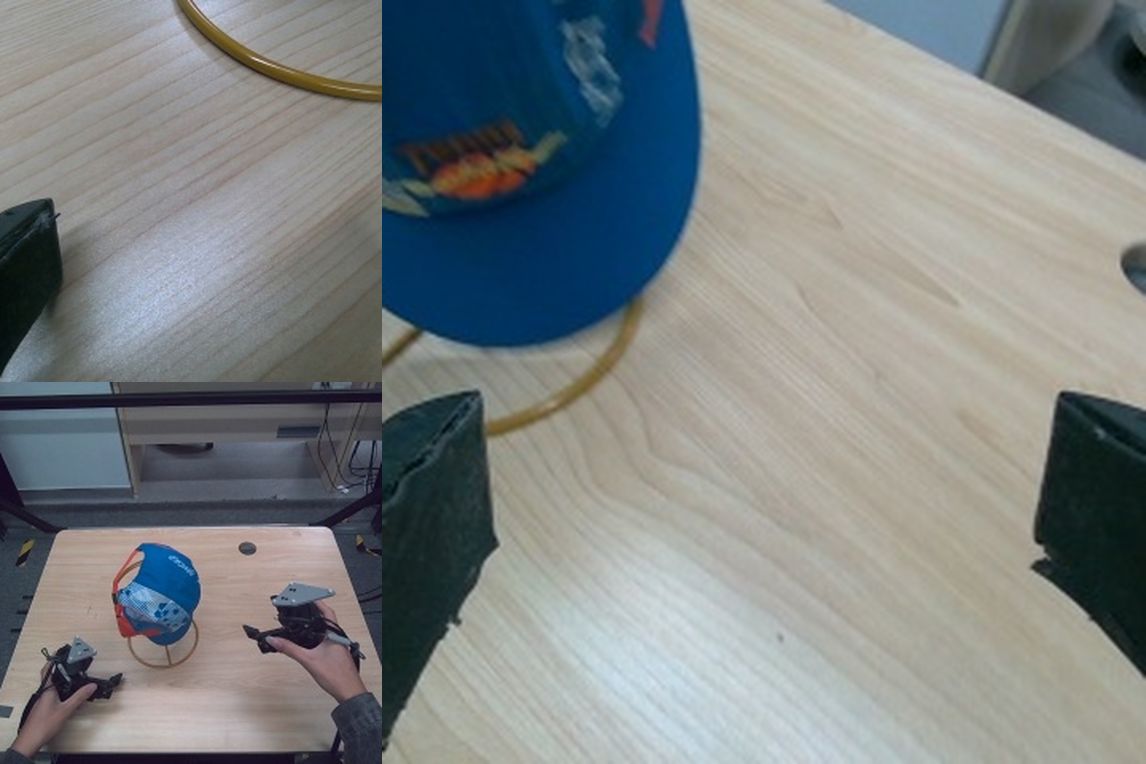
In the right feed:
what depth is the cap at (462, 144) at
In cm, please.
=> 17.9 centimetres
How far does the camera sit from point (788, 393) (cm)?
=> 28.8 centimetres
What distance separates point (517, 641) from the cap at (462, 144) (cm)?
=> 15.1 centimetres
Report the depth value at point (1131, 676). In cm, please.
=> 23.7 centimetres
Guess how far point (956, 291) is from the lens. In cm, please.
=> 33.9 centimetres
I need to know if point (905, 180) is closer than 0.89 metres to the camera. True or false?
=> true
